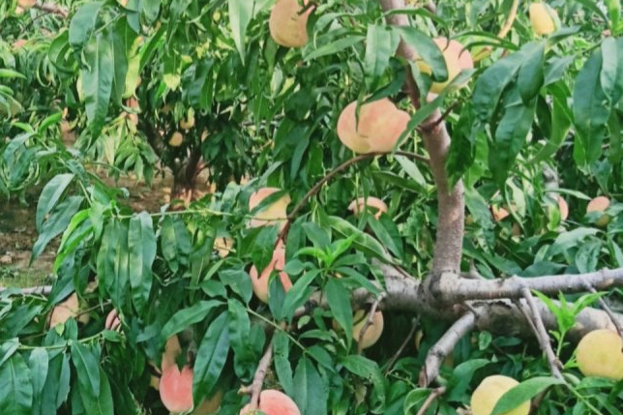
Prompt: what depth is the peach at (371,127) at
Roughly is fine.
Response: 1.5 m

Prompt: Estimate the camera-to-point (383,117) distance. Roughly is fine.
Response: 1.5 m

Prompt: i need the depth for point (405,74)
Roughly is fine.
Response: 1.5 m

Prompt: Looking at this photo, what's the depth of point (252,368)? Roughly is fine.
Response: 1.5 m

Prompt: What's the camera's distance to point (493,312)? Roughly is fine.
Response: 1.5 m

